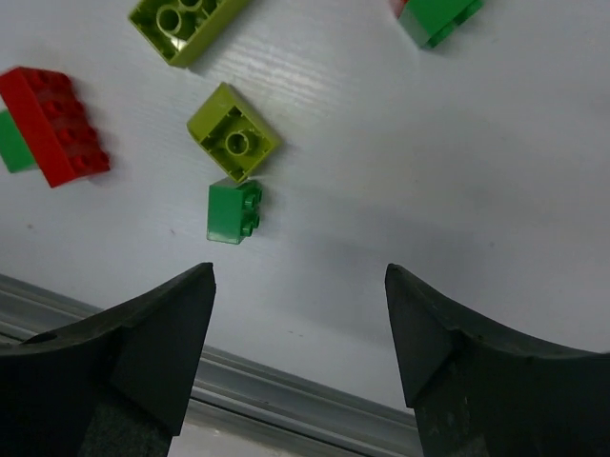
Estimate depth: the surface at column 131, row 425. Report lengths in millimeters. 83
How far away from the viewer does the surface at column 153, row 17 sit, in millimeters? 193
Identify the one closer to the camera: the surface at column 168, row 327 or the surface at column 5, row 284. surface at column 168, row 327
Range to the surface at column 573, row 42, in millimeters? 190
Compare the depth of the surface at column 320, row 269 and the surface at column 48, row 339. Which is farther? surface at column 320, row 269
